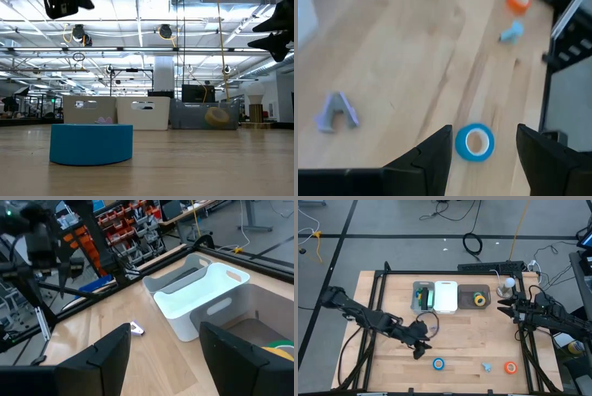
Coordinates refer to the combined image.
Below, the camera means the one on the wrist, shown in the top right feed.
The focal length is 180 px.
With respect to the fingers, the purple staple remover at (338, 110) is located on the left.
